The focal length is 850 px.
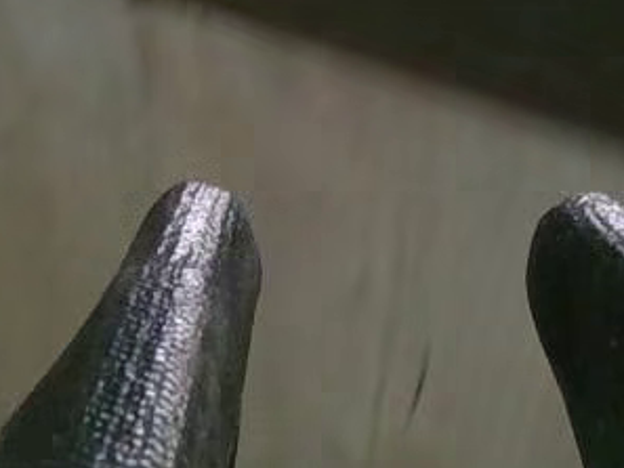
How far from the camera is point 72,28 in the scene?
1.419 feet

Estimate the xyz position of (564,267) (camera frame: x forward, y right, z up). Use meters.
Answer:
(0.096, 0.028, -0.004)

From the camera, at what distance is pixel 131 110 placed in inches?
17.51

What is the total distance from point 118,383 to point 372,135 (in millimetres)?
296

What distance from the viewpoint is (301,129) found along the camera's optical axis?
378 millimetres

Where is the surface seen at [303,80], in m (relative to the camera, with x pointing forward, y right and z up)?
(0.358, -0.003, 0.065)

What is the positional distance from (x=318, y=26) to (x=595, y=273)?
0.809 feet

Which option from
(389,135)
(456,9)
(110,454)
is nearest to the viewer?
(110,454)

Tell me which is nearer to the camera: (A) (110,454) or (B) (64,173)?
(A) (110,454)

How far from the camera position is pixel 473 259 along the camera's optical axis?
14.38 inches

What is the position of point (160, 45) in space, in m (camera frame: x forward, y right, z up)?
(0.398, -0.071, 0.090)

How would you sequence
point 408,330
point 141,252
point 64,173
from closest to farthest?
point 141,252
point 408,330
point 64,173

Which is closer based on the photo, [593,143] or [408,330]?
[593,143]

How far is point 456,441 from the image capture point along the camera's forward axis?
17.53 inches

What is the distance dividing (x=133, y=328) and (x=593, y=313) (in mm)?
46

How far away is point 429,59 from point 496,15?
0.110 feet

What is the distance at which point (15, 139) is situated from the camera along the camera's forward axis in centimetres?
54.0

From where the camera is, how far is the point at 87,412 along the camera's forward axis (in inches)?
2.51

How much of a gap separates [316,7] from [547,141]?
0.320 ft

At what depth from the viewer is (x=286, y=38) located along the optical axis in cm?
34.6

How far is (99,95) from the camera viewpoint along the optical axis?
45.4cm

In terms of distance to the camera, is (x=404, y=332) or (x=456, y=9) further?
(x=404, y=332)

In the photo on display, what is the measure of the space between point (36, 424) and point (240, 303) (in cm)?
2.9
